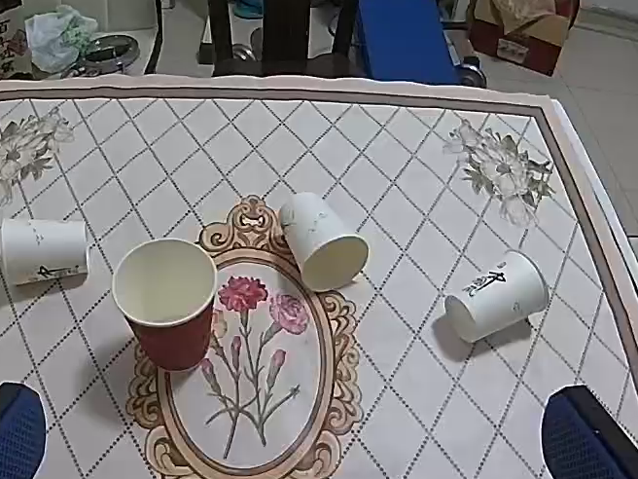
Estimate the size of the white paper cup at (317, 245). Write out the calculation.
Physical span ≈ 10.5 cm
Endpoints: (281, 208), (351, 279)
Apparent span = √((351 − 281)² + (279 − 208)²) = 100 px
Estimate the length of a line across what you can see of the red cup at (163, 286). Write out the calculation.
Physical span ≈ 11.2 cm
Endpoints: (157, 364), (167, 239)
Apparent span = √((167 − 157)² + (364 − 239)²) = 125 px
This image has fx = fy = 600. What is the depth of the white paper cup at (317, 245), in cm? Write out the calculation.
Distance = focal length × physical span ÷ apparent span = 600 × 10.5 ÷ 100 = 63.0 cm
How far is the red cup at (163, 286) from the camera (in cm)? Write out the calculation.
Distance = focal length × physical span ÷ apparent span = 600 × 11.2 ÷ 125 = 53.8 cm
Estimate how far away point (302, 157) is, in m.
0.755
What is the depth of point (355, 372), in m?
0.557
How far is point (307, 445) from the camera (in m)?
0.506
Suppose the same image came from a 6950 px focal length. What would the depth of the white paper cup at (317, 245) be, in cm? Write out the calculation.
Distance = focal length × physical span ÷ apparent span = 6950 × 10.5 ÷ 100 = 729.8 cm
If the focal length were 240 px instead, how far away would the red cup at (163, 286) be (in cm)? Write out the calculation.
Distance = focal length × physical span ÷ apparent span = 240 × 11.2 ÷ 125 = 21.5 cm
